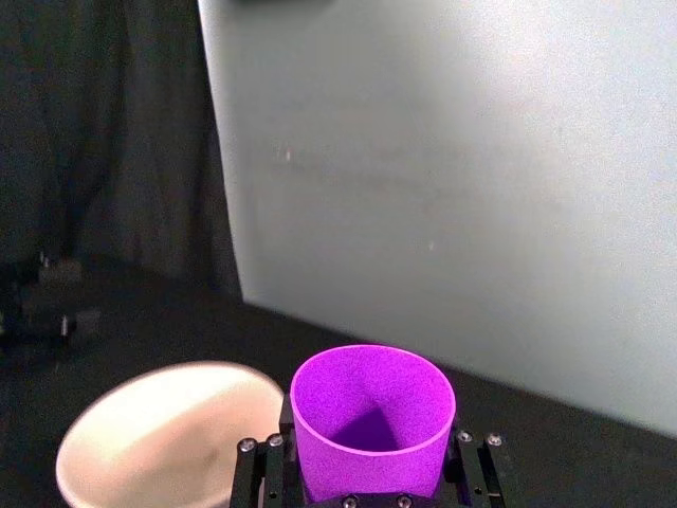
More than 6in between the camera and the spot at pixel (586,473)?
yes
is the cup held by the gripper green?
no, the cup at the gripper is purple.
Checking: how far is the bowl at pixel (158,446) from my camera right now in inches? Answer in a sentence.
The bowl at pixel (158,446) is at a depth of 12.0in.
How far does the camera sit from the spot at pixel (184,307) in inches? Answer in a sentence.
The depth of the spot at pixel (184,307) is 23.4in.
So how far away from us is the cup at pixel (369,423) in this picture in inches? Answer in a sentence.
Looking through the camera, the cup at pixel (369,423) is about 6.4in away.
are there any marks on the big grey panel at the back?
yes, it has a few small pale specks and some faint smudges.
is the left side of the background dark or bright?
dark
